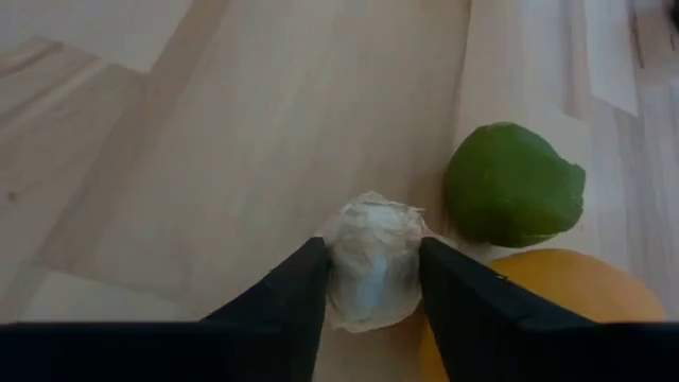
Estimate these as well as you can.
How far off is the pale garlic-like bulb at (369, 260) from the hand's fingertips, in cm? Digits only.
1.1
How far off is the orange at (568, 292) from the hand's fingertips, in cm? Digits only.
5.7
